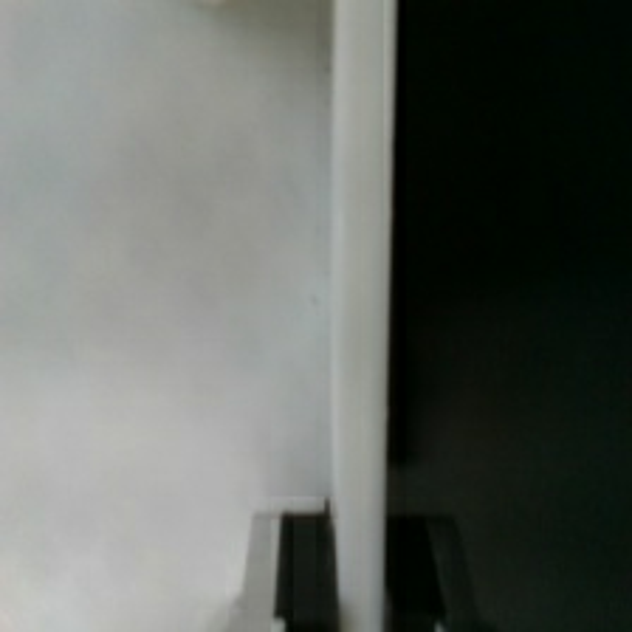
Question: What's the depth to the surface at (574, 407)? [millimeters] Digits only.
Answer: 112

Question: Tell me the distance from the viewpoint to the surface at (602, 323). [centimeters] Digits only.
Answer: 11

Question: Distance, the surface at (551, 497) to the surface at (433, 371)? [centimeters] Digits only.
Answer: 4

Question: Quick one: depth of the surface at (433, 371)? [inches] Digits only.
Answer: 4

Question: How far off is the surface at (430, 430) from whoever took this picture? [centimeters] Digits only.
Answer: 11

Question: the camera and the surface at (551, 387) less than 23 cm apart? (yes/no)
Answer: Yes.

